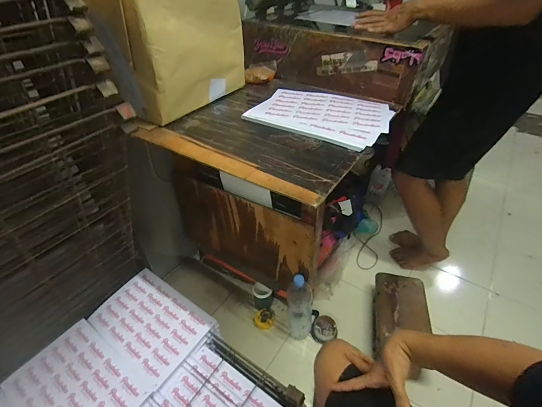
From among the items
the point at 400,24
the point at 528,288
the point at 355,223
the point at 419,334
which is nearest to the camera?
the point at 419,334

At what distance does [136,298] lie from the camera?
2.957ft

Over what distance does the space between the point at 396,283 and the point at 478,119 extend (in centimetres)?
70.5

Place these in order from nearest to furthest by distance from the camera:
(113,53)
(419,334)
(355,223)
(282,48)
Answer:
(419,334), (113,53), (282,48), (355,223)

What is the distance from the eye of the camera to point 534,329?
1.096m

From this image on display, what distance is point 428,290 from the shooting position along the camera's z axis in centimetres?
135.1

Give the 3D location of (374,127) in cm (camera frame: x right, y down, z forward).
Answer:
(24.8, -18.2, 70.7)

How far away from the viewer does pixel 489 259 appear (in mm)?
1465

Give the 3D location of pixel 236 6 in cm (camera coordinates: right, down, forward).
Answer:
(-9.8, -54.9, 82.8)

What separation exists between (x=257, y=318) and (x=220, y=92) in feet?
2.752

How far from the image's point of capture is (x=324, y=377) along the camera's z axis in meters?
0.576

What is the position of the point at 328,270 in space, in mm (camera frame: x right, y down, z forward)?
(246, 286, 1263)

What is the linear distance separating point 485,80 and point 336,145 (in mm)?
766

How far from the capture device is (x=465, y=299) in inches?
50.07

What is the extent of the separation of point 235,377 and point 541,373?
615mm

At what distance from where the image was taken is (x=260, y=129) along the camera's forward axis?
2.435 ft

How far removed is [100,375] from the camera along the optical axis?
73.3cm

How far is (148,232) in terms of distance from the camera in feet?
3.808

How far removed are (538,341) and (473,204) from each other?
2.508 feet

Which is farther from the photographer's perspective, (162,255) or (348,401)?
(162,255)

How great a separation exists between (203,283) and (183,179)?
1.619 feet

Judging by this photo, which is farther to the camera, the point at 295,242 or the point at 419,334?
the point at 295,242

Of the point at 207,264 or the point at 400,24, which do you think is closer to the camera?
the point at 400,24
